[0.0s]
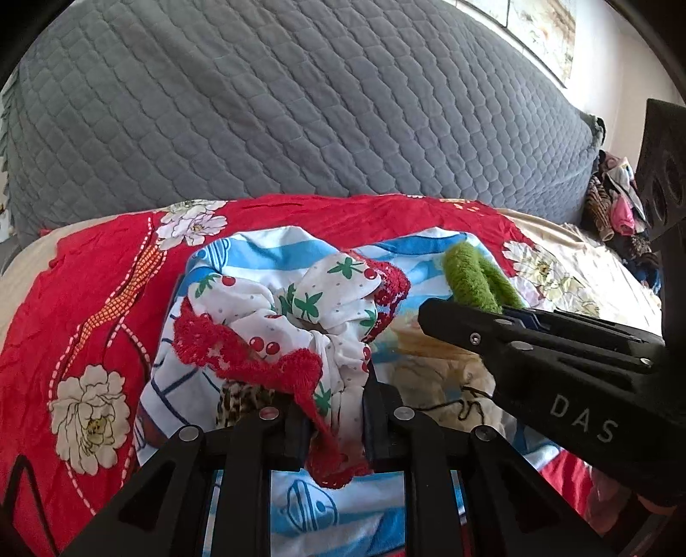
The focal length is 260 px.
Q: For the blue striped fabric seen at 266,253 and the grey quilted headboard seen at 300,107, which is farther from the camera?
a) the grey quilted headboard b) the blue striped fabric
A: a) the grey quilted headboard
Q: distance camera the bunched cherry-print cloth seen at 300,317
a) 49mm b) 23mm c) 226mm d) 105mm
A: d) 105mm
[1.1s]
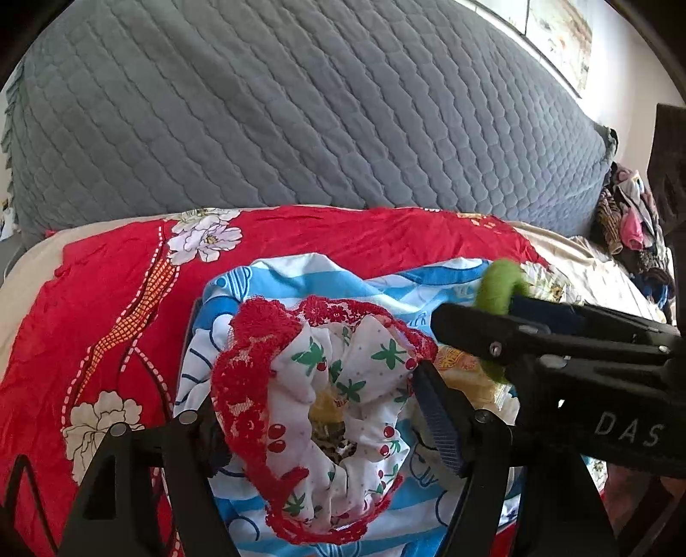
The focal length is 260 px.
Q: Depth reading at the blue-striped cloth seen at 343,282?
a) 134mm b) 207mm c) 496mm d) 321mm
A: b) 207mm
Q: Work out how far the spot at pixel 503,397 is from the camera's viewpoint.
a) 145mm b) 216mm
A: a) 145mm
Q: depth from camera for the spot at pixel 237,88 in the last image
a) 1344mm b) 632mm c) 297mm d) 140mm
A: c) 297mm
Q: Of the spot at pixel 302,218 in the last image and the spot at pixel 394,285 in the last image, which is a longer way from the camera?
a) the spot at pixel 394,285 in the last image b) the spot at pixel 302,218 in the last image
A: b) the spot at pixel 302,218 in the last image
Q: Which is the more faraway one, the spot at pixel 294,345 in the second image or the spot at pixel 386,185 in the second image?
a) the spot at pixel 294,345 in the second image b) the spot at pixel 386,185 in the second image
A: b) the spot at pixel 386,185 in the second image
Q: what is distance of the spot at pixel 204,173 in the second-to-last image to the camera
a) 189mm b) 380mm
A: b) 380mm
